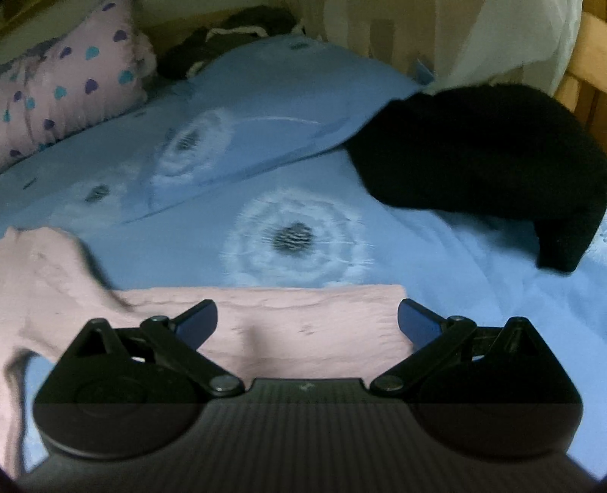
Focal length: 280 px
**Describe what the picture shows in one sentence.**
A robot gripper is held over a bed with blue floral bedding, on which lie a pale pink garment, a black cloth item and a pillow with a heart pattern.

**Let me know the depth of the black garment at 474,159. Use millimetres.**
178

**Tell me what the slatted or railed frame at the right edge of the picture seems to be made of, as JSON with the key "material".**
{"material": "wood"}

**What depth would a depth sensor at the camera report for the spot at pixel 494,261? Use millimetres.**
201

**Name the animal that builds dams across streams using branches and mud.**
The beaver

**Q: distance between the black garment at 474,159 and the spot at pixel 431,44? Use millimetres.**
300

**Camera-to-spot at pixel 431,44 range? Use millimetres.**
337

